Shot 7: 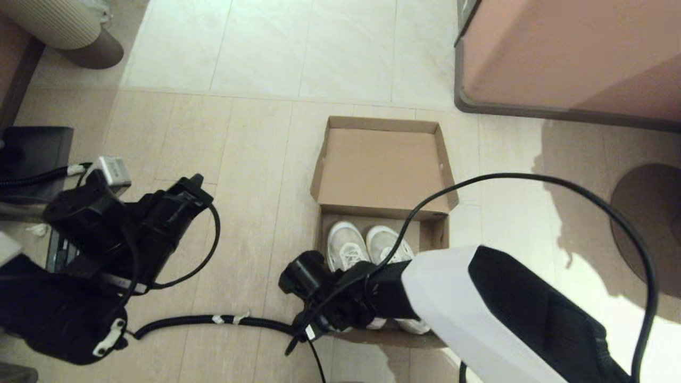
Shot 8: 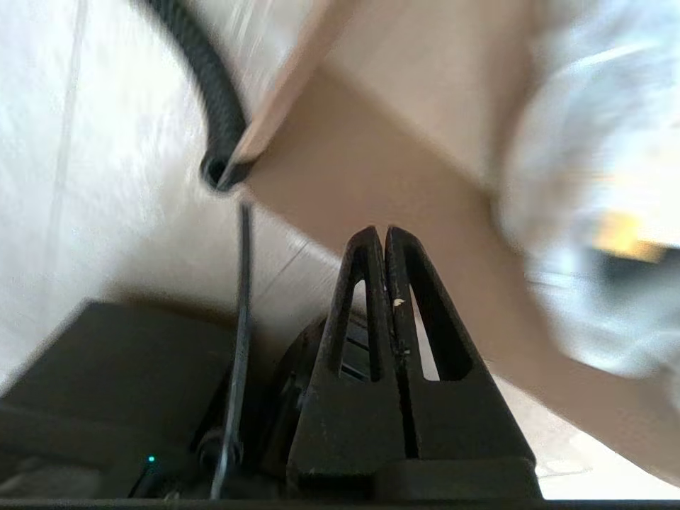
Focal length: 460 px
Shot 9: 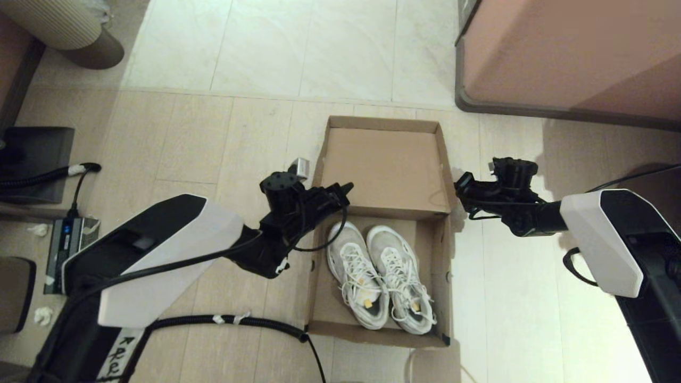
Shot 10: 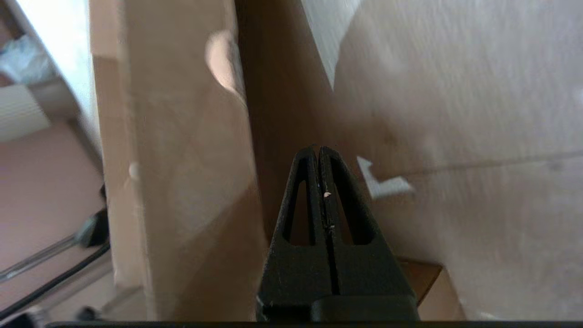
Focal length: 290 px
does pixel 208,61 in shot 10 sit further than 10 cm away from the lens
Yes.

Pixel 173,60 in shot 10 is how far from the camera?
About 13.5 cm.

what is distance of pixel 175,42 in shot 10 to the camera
About 13.6 cm.

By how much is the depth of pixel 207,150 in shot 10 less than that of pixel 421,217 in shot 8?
5.4 cm.

